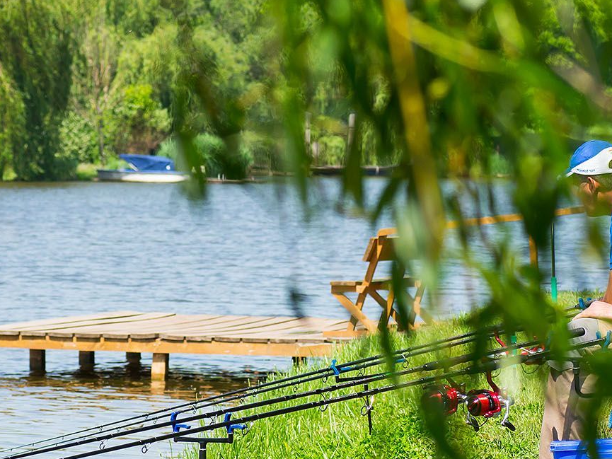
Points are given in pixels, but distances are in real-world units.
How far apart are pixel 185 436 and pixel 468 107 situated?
365 inches

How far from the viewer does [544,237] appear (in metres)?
2.73

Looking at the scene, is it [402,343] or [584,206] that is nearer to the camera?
[584,206]

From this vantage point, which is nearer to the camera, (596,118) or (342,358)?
(596,118)

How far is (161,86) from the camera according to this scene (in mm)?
6225

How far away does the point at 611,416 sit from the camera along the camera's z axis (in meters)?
12.6

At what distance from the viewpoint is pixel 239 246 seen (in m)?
61.9

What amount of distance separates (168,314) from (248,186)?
2982 centimetres

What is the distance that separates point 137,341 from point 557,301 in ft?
73.0

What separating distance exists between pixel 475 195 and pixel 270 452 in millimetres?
12550

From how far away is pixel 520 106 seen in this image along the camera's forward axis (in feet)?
8.62

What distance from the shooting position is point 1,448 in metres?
22.2

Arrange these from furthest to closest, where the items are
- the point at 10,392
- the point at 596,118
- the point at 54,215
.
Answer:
the point at 54,215, the point at 10,392, the point at 596,118

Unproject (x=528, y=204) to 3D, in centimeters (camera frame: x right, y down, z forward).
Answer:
(21, -2, 269)

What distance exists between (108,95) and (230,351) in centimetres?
3172

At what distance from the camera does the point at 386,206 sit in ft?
8.96

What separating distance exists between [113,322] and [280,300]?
9.91 metres

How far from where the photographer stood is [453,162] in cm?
287

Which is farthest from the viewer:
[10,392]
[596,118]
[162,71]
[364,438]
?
[10,392]

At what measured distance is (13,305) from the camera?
41.1m

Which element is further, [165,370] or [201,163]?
[165,370]

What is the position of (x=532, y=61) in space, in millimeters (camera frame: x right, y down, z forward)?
(205, -152, 2611)

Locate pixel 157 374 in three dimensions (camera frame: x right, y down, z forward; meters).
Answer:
(-1.48, 1.44, 28.77)
